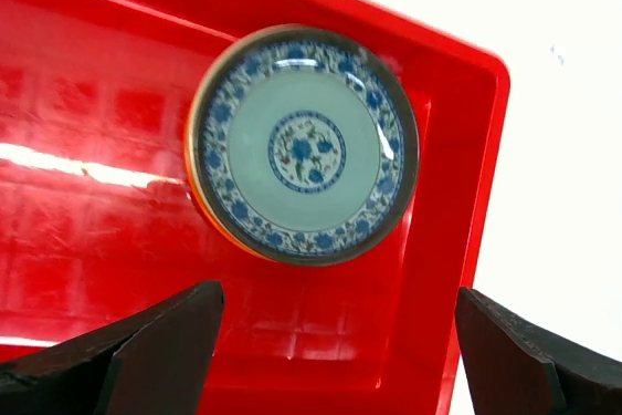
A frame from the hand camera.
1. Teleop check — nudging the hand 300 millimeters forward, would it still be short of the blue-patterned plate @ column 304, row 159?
No.
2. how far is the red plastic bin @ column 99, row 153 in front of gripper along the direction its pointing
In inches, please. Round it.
Estimated 5 inches.
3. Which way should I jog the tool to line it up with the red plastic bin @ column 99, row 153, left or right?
For the red plastic bin @ column 99, row 153, it's left.
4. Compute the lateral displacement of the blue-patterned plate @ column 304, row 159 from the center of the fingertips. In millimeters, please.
Probably 28 millimeters to the left.
